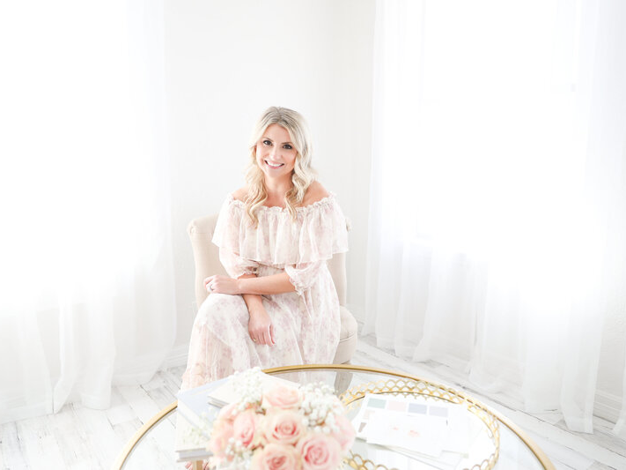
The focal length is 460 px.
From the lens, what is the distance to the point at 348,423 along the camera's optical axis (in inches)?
31.2

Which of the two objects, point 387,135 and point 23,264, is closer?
point 23,264

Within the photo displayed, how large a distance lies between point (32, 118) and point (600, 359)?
267cm

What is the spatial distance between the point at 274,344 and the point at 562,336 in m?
1.25

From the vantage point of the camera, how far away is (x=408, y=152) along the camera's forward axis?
257 cm

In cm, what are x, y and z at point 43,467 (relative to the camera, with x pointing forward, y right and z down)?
(171, -101, 87)

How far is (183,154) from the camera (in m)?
2.45

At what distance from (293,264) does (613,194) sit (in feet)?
4.22

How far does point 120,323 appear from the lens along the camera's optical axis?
2288 millimetres

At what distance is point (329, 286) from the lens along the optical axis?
1.91 meters

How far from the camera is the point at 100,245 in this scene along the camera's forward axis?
7.07 feet

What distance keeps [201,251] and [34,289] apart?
754 mm

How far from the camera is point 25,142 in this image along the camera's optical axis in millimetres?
1944

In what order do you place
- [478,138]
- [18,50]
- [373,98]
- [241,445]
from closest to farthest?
1. [241,445]
2. [18,50]
3. [478,138]
4. [373,98]

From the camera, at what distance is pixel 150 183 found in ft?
7.39

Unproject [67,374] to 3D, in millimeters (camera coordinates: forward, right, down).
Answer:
(2107, -1130, 640)

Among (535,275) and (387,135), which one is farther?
(387,135)

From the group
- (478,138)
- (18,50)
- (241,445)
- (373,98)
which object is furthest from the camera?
(373,98)

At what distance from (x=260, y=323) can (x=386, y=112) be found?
1.56 m

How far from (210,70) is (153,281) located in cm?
116

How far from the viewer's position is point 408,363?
2.62 m

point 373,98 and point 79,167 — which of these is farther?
point 373,98

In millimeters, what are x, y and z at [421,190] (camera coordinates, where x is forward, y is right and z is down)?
(2603, 606, -247)
